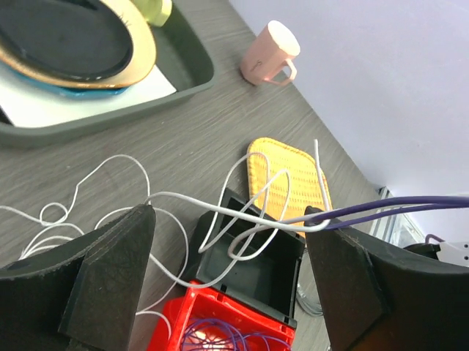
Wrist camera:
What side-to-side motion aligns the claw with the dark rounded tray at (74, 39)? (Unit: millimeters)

Left by 189mm.

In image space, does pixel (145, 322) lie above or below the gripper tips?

Below.

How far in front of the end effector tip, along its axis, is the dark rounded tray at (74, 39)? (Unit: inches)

10.6in.

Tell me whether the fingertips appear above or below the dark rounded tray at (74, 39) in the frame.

Below.

